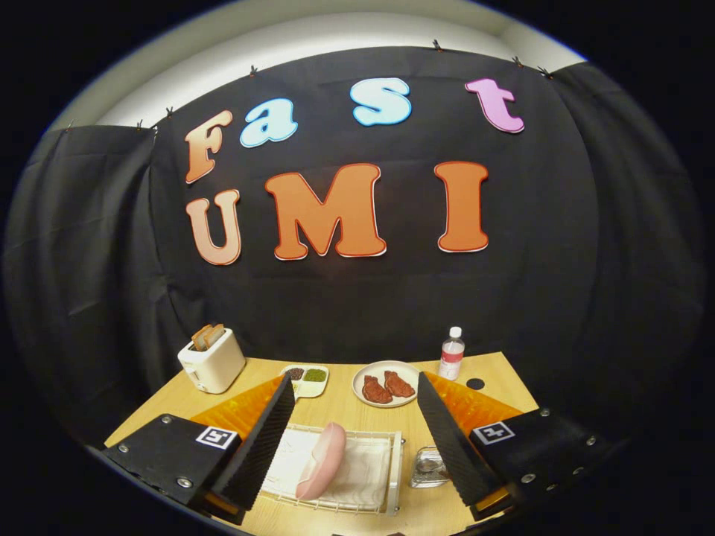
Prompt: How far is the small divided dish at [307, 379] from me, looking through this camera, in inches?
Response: The distance from the camera to the small divided dish at [307, 379] is 25 inches.

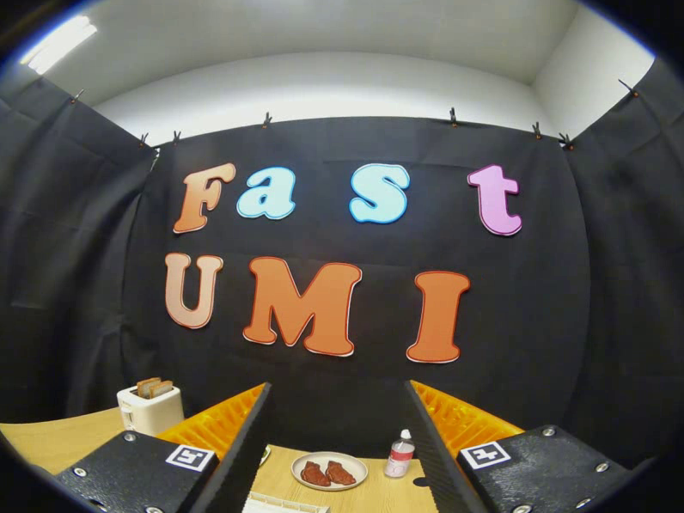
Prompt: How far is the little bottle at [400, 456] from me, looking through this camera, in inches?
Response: The distance from the camera to the little bottle at [400, 456] is 19 inches.

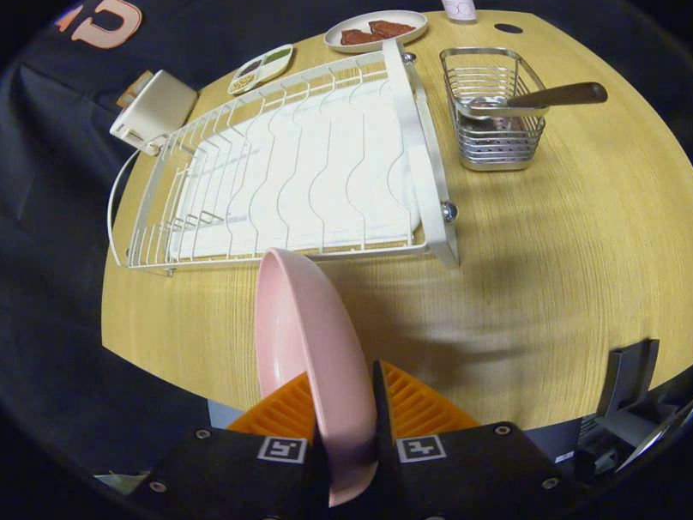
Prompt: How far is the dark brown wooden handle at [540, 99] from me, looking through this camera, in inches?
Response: The distance from the camera to the dark brown wooden handle at [540, 99] is 4 inches.

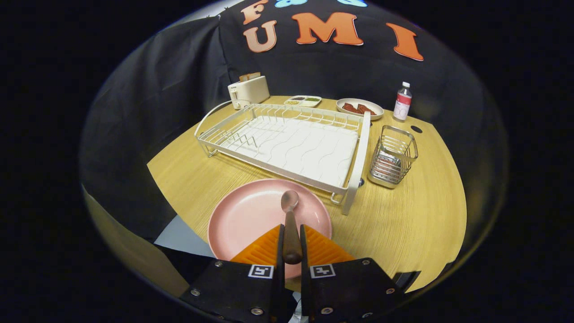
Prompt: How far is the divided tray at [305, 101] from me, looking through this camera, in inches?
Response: The distance from the camera to the divided tray at [305, 101] is 23 inches.

